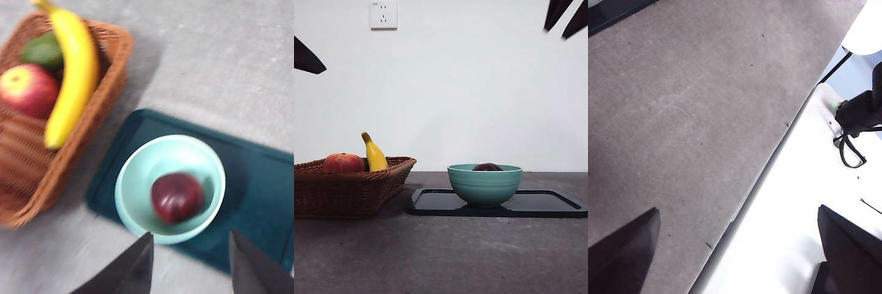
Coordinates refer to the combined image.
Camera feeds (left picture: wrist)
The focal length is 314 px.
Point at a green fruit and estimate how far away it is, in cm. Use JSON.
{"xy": [43, 51], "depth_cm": 43.8}
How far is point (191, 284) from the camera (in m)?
0.358
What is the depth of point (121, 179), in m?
0.355
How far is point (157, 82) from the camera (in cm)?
46.5
